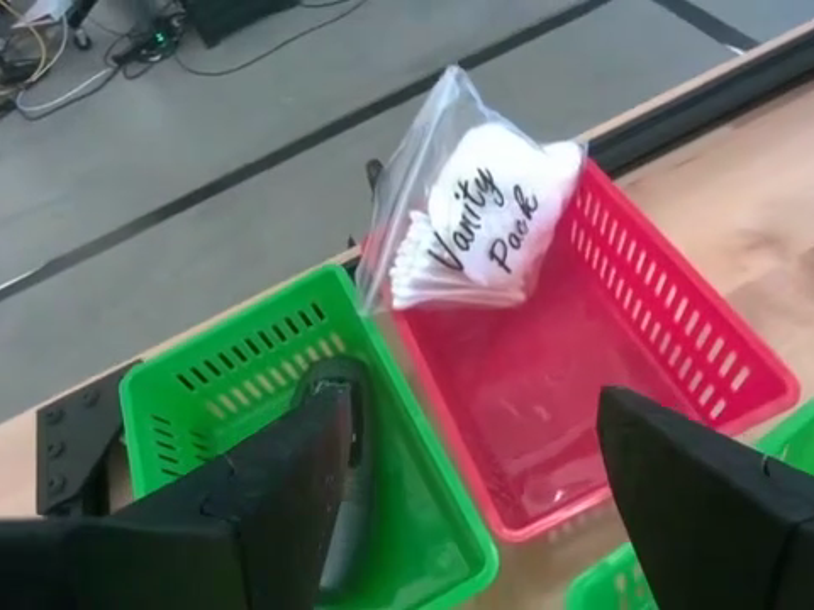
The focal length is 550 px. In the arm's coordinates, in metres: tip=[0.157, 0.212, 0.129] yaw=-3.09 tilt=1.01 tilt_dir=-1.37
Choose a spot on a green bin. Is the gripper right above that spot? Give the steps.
Green bin: at (253, 382)
Going straight down, the gripper lands at: (527, 521)
Gap right in the picture ≈ -0.128 m
Gap up in the picture ≈ 0.083 m
Picture right, in the arm's axes = (cos(yaw), sin(yaw)) = (cos(-3.09), sin(-3.09)) = (-0.999, -0.052)
Picture up, in the arm's axes = (-sin(yaw), cos(yaw)) = (0.052, -0.999)
Move = gap right · picture right + gap up · picture up = -0.128 · (-0.999, -0.052) + 0.083 · (0.052, -0.999) = (0.132, -0.076) m
Goal = tip + move = (0.157, 0.212) + (0.132, -0.076) = (0.289, 0.136) m
Length of the move = √(0.132² + (-0.076)²) = 0.152 m
Lined up (within 0.02 m)? 0.152 ≥ 0.02, so no
